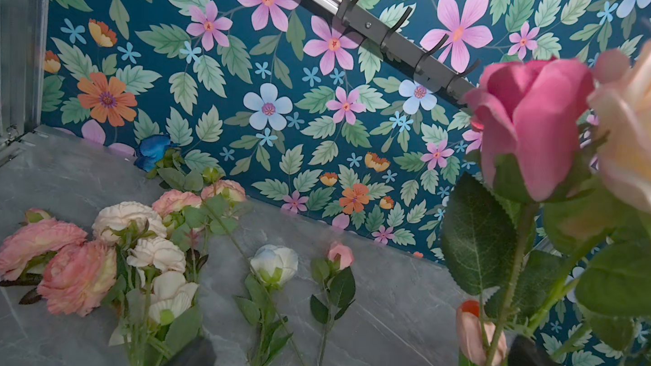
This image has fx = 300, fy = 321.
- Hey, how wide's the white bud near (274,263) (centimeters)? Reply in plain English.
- The white bud near (274,263) is roughly 7 centimeters across.
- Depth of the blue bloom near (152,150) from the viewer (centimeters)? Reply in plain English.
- The range from the camera to the blue bloom near (152,150) is 50 centimeters.
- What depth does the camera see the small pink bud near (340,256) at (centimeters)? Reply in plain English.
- The range from the camera to the small pink bud near (340,256) is 58 centimeters.
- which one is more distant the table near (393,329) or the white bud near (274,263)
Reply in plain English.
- Of the table near (393,329) and the white bud near (274,263), the one farther from the camera is the table.
